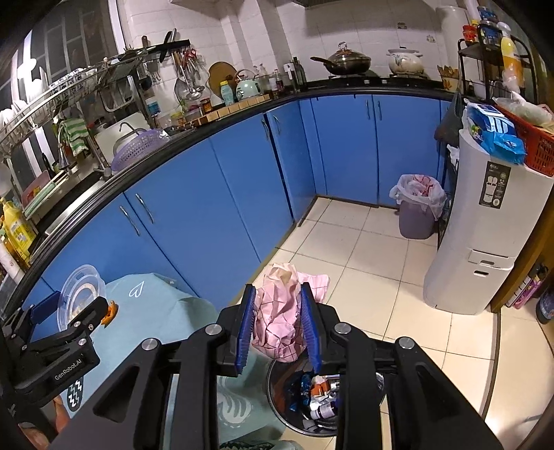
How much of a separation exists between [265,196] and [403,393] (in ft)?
3.430

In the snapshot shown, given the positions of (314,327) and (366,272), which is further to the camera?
(366,272)

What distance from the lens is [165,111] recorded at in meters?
0.949

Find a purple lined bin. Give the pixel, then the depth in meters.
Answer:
[417,208], 0.897 meters

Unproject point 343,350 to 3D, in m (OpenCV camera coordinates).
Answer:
(0.024, 0.042, 0.066)

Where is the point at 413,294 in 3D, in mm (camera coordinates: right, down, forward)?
(631, 269, 807)

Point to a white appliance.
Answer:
(485,225)

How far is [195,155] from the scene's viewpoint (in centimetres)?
67.8

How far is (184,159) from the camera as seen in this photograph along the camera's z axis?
0.648 meters

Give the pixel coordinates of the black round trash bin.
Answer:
(277,402)

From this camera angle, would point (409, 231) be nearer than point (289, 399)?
No

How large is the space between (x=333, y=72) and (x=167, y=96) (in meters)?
1.042

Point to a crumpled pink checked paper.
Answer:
[277,318]

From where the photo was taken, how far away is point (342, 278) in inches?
39.04

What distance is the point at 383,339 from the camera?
70.3cm

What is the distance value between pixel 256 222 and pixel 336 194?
69.5cm

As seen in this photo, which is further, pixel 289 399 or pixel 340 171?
pixel 340 171

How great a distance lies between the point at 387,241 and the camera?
42.94 inches

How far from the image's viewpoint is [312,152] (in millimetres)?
1315

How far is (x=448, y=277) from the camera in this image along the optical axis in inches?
23.74

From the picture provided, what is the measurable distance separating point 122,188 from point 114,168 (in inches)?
10.22
